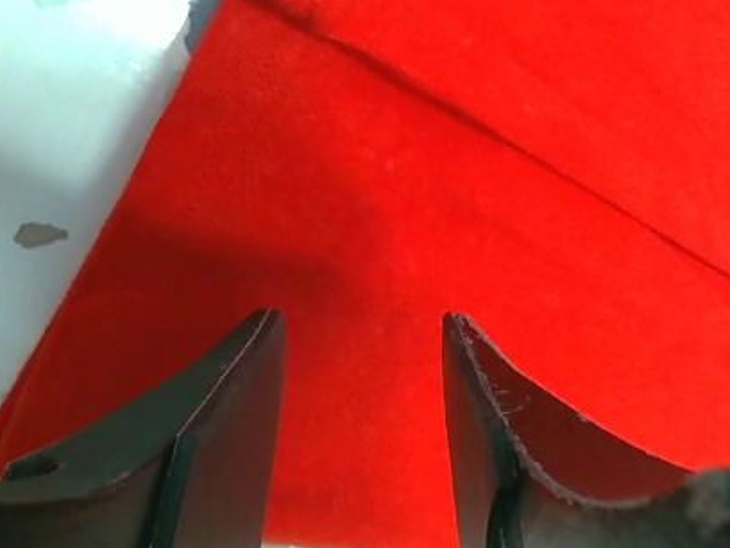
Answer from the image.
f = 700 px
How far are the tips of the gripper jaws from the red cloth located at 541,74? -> ~8.4 centimeters.
